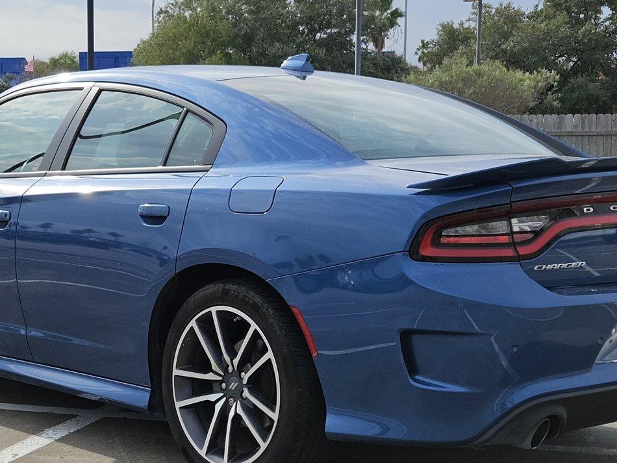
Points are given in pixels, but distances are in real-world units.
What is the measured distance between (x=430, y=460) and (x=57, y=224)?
180cm

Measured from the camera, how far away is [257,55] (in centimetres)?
6075

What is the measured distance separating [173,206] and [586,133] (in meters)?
21.4

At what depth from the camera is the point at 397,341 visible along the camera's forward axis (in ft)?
11.3

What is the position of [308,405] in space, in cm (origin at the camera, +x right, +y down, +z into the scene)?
(0, 59, 370)

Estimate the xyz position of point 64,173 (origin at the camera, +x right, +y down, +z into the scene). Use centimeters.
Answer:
(-104, -25, 461)

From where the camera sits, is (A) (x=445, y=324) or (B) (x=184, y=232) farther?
(B) (x=184, y=232)

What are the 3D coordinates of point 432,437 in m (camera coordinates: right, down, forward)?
(0.39, 0.65, 3.47)

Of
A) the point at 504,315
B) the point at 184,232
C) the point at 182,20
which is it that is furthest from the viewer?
the point at 182,20

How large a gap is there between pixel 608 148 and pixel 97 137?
68.8 ft

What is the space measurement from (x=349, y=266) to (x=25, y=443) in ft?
6.16

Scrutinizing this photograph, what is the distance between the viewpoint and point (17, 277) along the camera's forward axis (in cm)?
462

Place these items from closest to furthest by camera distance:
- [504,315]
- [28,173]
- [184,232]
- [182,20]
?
[504,315] < [184,232] < [28,173] < [182,20]

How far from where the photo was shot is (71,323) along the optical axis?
4.44 metres

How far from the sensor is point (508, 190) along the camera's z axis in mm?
3423

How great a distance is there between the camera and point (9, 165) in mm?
4946

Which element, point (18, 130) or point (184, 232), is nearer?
point (184, 232)

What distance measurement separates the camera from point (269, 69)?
512 centimetres

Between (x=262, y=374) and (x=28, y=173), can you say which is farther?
(x=28, y=173)

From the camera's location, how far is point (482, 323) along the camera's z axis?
333 centimetres

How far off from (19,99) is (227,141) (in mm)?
1509

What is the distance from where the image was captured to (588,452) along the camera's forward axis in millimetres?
4561

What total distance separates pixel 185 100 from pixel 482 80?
39.2 metres
